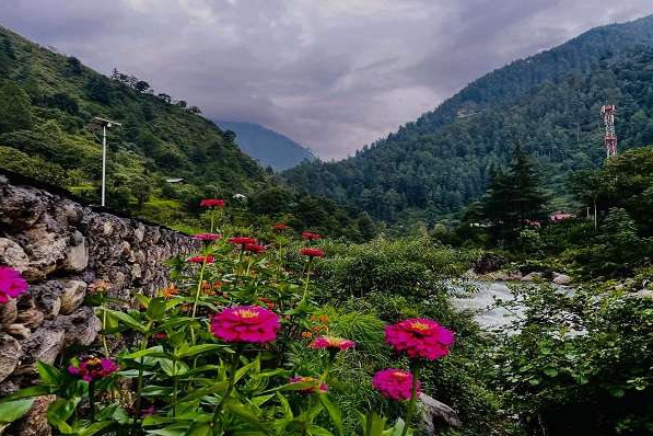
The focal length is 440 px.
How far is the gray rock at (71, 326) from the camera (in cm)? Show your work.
Edges: (47, 327), (100, 327)
Physical size ≈ 27.5 cm
Apparent size = 100 - 47 = 53 px
Distance from the camera = focal length * physical size / apparent size = 440 * 27.5 / 53 = 228.3 cm
